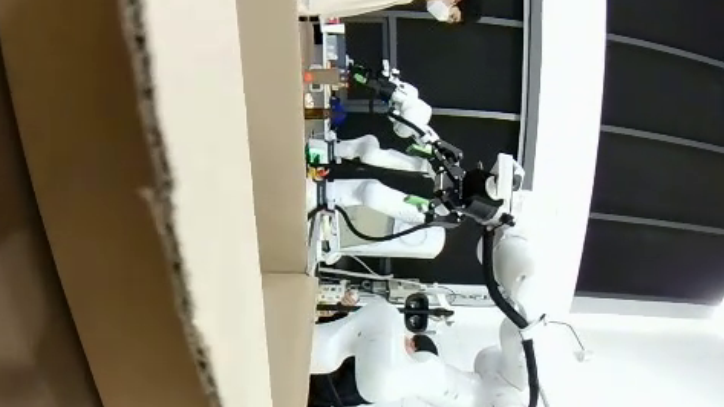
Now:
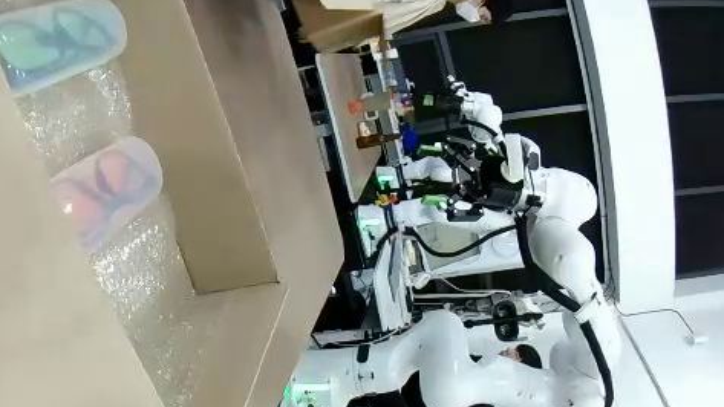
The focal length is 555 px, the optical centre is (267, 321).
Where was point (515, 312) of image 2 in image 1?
[426, 306]
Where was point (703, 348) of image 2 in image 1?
[590, 365]
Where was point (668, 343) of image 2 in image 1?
[559, 355]
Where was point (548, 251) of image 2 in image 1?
[511, 269]
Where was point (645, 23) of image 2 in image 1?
[598, 51]
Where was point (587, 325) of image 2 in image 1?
[529, 342]
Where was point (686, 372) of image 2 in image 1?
[572, 385]
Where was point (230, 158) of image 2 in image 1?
[294, 138]
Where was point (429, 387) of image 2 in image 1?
[364, 375]
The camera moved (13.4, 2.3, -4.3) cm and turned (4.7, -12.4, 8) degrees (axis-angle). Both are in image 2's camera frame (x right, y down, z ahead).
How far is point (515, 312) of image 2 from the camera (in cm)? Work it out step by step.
Match in image 1: (426, 306)
Lens distortion: too large to triangulate
Estimated depth ≈ 214.5 cm
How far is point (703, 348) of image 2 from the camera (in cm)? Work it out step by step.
Match in image 1: (590, 365)
Lens distortion: too large to triangulate
Estimated depth ≈ 362.3 cm
